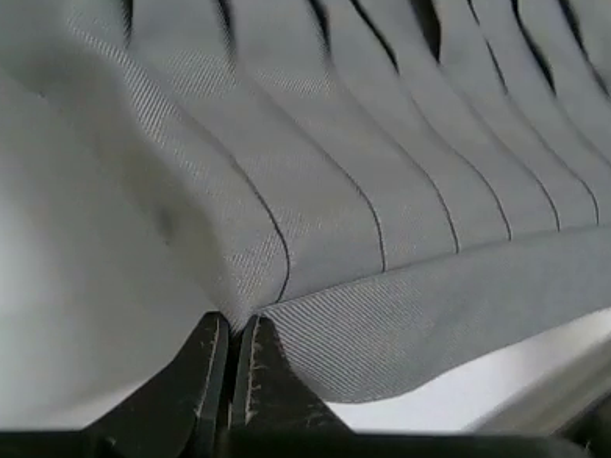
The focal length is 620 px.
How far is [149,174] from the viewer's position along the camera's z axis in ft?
0.565

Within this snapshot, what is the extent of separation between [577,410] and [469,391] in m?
0.196

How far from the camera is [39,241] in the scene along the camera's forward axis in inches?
8.74

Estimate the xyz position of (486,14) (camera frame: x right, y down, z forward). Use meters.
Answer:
(0.095, -0.112, 0.335)

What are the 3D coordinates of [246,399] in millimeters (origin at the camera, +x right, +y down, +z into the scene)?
(-9, 26, 91)

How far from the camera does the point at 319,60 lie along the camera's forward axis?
0.802ft

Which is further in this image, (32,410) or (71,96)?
(32,410)

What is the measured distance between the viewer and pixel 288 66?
23.1 centimetres

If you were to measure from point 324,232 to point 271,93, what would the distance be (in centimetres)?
6.4

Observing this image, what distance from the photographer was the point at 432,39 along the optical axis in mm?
306

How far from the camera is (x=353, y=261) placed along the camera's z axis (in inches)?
7.31

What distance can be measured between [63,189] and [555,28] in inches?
11.44

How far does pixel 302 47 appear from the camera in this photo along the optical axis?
239 millimetres

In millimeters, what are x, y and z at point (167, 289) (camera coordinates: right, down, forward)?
(-59, 26, 261)

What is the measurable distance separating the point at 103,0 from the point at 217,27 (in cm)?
4.5

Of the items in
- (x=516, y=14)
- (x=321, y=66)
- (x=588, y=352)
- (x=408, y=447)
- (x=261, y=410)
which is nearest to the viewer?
(x=408, y=447)

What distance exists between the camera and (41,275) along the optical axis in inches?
8.74

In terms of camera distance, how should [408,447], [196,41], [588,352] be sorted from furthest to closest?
[588,352] > [196,41] > [408,447]

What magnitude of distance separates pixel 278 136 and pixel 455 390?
278mm

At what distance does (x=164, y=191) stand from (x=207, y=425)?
0.095 metres

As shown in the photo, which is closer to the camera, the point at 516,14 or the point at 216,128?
the point at 216,128

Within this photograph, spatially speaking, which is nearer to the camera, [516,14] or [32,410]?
[32,410]

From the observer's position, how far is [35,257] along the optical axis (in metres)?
0.221
